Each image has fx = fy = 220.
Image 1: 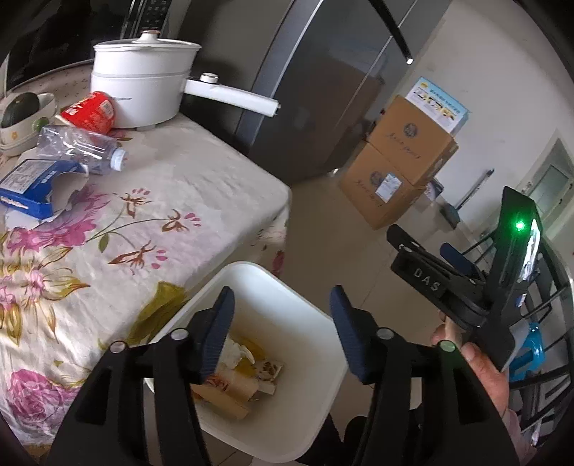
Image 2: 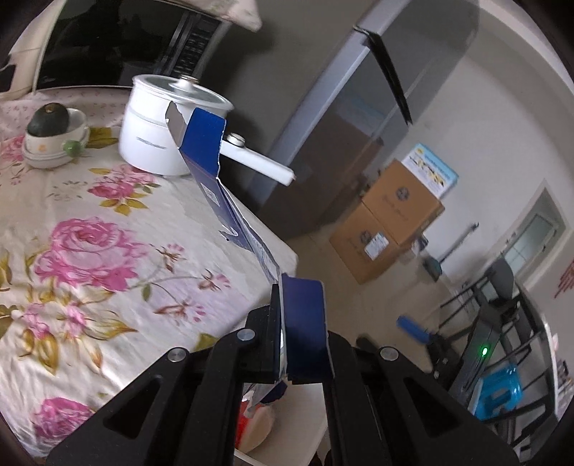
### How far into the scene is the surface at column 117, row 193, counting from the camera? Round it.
30 centimeters

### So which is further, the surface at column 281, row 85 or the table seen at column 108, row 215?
the surface at column 281, row 85

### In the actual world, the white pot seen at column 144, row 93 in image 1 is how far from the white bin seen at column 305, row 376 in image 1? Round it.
58 centimeters

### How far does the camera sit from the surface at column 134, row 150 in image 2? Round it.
34 centimeters

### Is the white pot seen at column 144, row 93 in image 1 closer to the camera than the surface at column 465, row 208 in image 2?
yes

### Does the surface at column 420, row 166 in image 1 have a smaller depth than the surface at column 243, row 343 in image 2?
no

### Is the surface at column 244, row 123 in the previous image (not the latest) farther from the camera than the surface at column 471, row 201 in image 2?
no

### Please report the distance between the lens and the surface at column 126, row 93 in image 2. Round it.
38 centimeters

